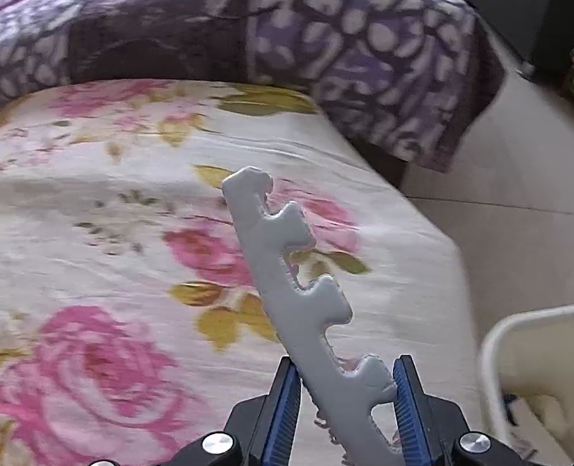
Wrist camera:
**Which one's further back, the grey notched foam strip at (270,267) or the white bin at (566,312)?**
That's the white bin.

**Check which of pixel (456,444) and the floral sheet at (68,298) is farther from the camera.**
The floral sheet at (68,298) is the farther one.

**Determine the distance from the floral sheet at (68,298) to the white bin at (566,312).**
Best guess: 14.8 in.

